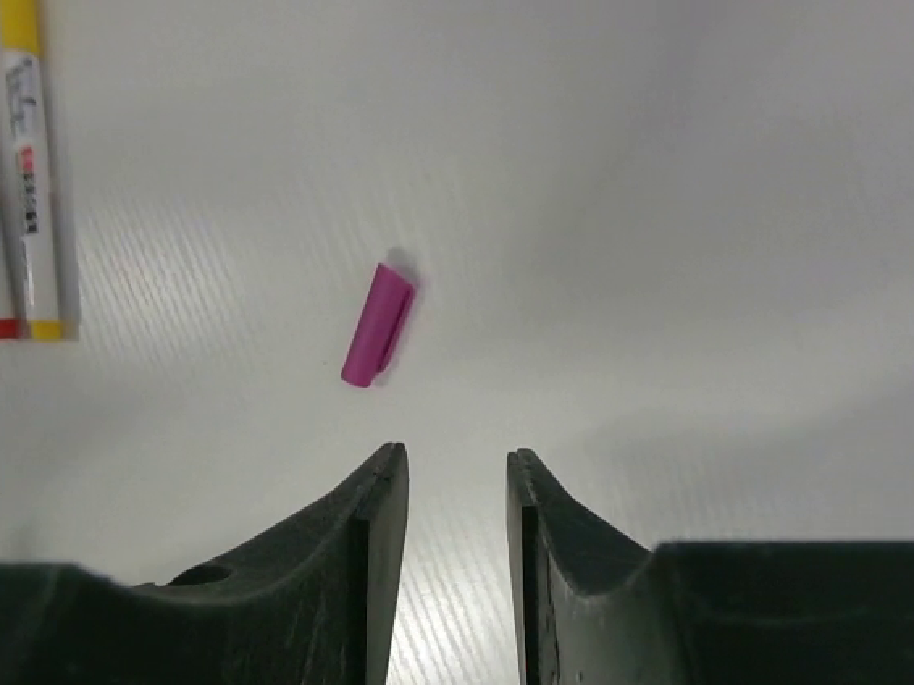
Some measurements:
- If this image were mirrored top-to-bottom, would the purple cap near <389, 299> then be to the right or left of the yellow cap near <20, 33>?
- Right.
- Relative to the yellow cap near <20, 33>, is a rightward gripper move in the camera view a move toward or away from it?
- Away from.
